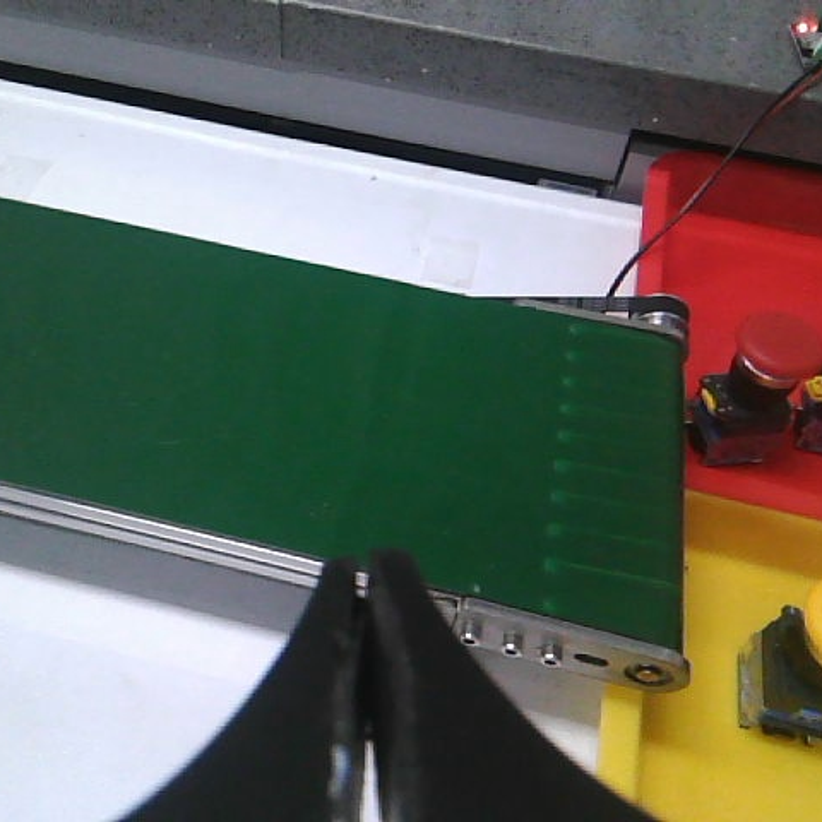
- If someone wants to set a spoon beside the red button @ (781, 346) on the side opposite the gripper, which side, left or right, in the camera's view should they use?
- Right
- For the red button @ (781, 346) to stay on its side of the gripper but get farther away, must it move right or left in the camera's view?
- Right
